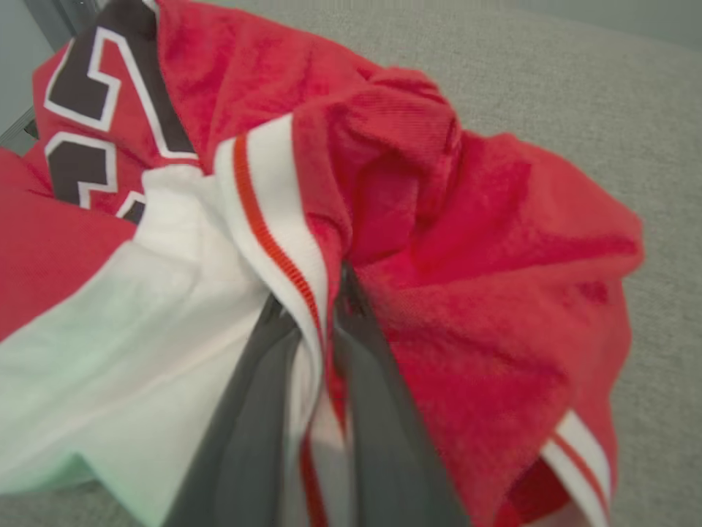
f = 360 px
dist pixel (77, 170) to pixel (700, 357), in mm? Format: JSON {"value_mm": 225}
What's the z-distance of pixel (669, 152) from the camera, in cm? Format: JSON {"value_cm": 16.9}
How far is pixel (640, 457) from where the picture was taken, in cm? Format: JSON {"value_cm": 10.5}
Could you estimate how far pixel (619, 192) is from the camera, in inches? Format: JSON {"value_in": 6.1}
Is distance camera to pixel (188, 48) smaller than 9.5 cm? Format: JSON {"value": false}
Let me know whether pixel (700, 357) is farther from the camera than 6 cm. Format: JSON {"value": true}
